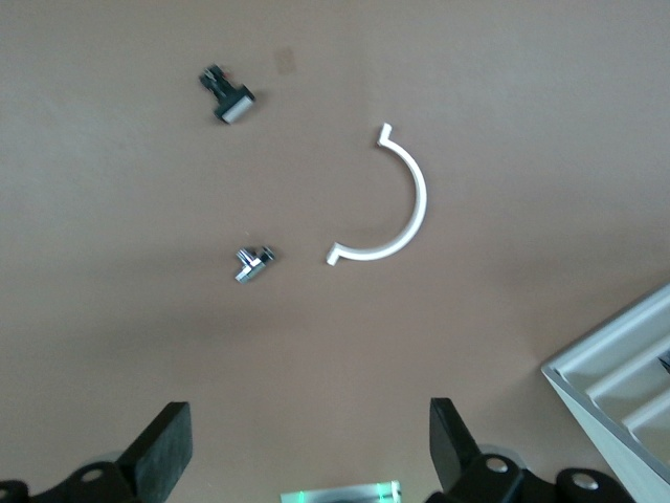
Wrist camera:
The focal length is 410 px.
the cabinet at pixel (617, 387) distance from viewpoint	520 millimeters
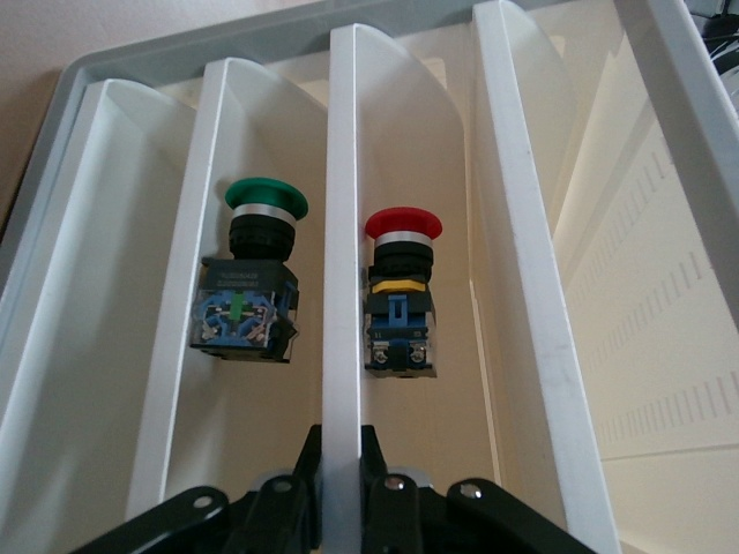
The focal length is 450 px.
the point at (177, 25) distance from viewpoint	345 millimeters
